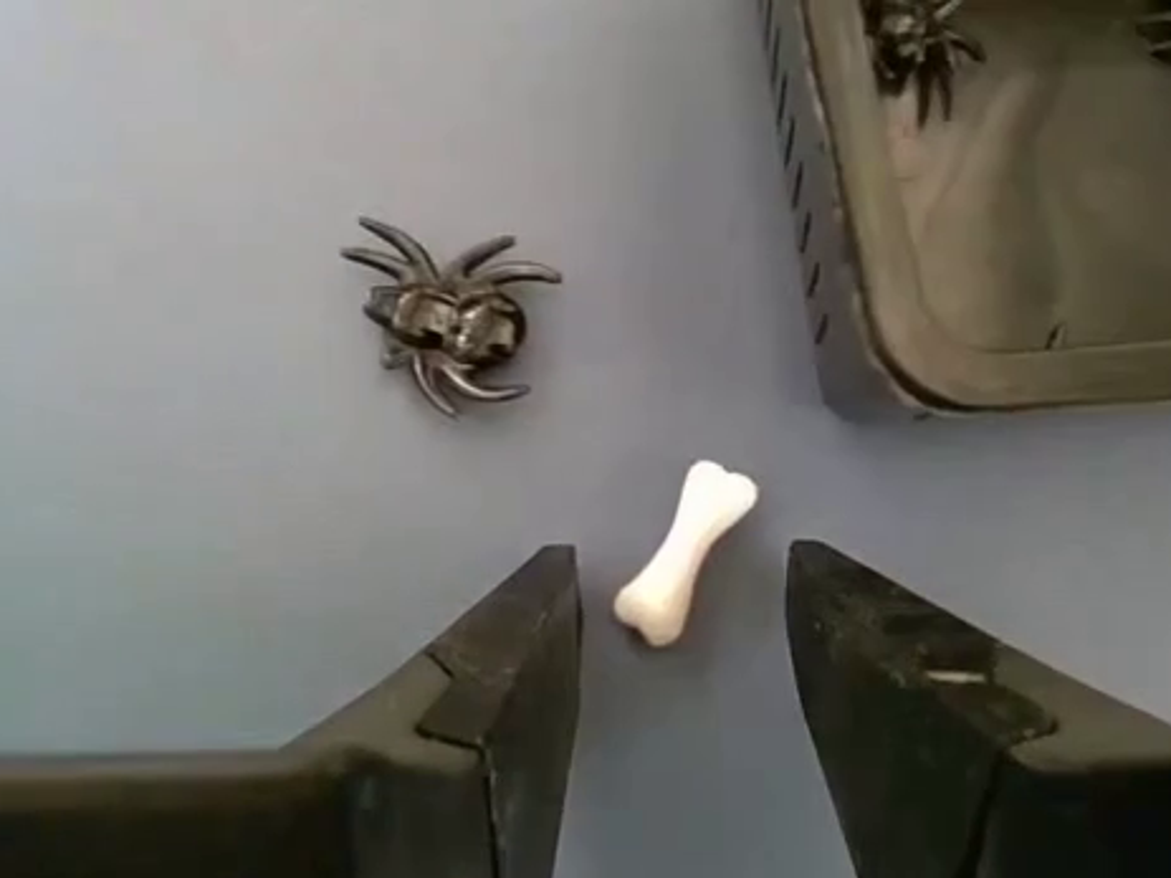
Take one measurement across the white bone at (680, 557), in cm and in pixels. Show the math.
Physical size ≈ 2.5 cm
Endpoints: (638, 633), (729, 472)
Size in pixels = √((729 - 638)² + (633 - 472)²) = 185 px
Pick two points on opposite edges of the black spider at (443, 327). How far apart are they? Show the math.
Physical size ≈ 2.2 cm
Endpoints: (433, 406), (452, 260)
Size in pixels = √((452 - 433)² + (406 - 260)²) = 147 px
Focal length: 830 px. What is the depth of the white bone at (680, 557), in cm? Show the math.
Depth = focal length · physical size / size in pixels = 830 · 2.5 / 185 = 11.2 cm
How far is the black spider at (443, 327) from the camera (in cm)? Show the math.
Depth = focal length · physical size / size in pixels = 830 · 2.2 / 147 = 12.4 cm
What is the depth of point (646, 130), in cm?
13.0
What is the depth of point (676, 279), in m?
0.124
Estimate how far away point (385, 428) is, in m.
0.117
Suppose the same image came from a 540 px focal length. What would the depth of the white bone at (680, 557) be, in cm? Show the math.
Depth = focal length · physical size / size in pixels = 540 · 2.5 / 185 = 7.3 cm
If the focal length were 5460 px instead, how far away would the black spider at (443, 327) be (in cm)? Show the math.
Depth = focal length · physical size / size in pixels = 5460 · 2.2 / 147 = 81.7 cm
